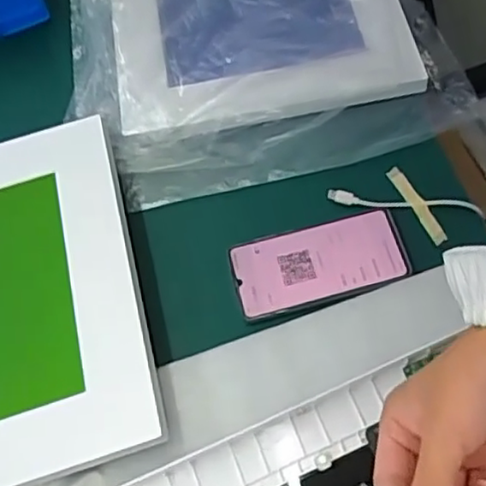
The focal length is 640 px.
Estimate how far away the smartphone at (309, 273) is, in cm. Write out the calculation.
Opposite edges: (237, 287), (400, 243)
True size across the line of sight ≈ 14.6 cm
Size in the image = √((400 - 237)² + (287 - 243)²) = 169 px
Depth = focal length × true size / size in the image = 640 × 14.6 / 169 = 55.3 cm
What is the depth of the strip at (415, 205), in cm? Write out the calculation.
Opposite edges: (392, 168), (444, 242)
True size across the line of sight ≈ 8.3 cm
Size in the image = √((444 - 392)² + (242 - 168)²) = 90 px
Depth = focal length × true size / size in the image = 640 × 8.3 / 90 = 59.0 cm
